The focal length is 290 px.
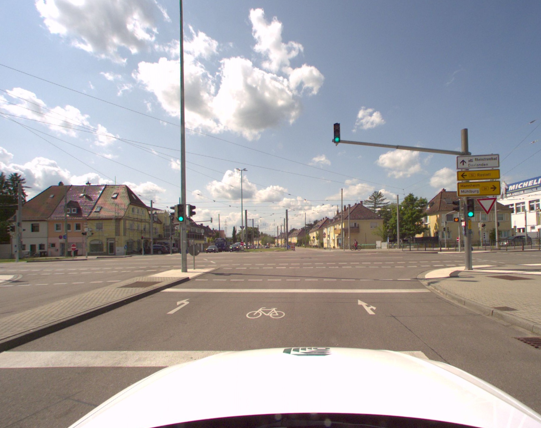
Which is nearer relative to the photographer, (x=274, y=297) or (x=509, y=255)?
(x=274, y=297)

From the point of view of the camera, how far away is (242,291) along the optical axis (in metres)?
8.57

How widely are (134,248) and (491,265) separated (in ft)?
180

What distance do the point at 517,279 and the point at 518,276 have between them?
1105mm

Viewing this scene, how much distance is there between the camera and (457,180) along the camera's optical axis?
478 inches

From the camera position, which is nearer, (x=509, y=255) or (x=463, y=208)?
(x=509, y=255)

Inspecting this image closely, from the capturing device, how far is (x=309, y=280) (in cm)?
1051

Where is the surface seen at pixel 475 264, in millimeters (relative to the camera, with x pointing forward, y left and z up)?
(13946, -10948, -2637)

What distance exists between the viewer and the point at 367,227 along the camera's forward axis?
61221mm

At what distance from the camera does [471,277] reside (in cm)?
944

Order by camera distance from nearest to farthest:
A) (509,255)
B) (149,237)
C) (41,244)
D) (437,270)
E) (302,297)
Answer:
(302,297) < (437,270) < (509,255) < (41,244) < (149,237)

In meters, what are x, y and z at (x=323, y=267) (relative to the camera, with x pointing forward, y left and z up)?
(14.89, -2.89, -2.79)

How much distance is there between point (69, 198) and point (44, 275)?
153 feet

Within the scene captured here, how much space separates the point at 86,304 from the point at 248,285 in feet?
14.6

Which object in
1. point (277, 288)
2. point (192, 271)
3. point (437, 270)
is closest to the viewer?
point (277, 288)

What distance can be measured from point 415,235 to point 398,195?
742cm

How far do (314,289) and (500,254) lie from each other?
64.2 ft

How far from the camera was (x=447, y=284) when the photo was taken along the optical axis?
8134 mm

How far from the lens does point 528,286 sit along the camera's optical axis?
7.14m

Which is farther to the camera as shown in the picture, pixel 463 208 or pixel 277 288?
pixel 463 208

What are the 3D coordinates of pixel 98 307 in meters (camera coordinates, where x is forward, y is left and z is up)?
(6.35, 3.56, -1.97)

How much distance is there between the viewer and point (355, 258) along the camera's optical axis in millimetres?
19183

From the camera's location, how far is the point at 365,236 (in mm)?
61019
